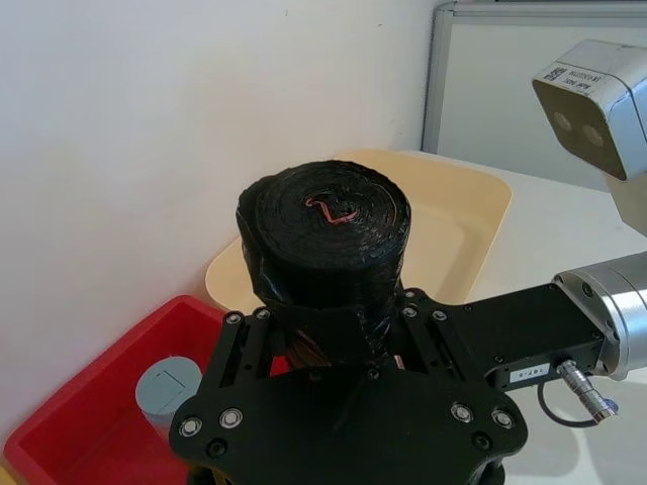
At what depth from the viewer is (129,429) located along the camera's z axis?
14.16 inches

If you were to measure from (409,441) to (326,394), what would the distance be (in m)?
0.03

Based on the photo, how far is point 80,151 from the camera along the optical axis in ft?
0.99

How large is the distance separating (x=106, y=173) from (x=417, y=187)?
18.39 inches

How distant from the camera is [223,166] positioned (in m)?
0.44

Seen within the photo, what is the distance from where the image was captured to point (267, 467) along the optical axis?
9.1 centimetres

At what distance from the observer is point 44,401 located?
1.050 ft

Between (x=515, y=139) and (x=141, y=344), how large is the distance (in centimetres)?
95.3

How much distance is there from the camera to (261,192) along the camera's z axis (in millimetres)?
118

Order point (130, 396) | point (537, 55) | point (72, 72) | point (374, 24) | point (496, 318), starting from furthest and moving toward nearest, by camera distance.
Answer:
point (537, 55)
point (374, 24)
point (130, 396)
point (72, 72)
point (496, 318)

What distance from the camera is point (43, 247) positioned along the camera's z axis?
29.5 cm

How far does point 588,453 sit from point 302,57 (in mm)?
535

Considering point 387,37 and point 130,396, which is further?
point 387,37

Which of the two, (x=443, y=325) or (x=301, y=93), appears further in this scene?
(x=301, y=93)

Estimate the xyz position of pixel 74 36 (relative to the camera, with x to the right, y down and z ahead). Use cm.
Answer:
(-17.4, -14.6, 27.7)

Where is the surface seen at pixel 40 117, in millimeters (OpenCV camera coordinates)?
(-194, -87, 271)

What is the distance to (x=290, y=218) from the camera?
0.360 feet

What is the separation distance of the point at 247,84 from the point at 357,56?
279 mm

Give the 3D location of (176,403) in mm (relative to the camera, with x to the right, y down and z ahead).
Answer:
(-108, 118, 292)

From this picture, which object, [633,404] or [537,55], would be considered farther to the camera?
[537,55]

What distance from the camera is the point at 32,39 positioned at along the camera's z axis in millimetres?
256

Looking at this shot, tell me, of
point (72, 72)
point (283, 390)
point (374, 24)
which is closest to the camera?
point (283, 390)

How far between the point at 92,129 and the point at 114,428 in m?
0.26
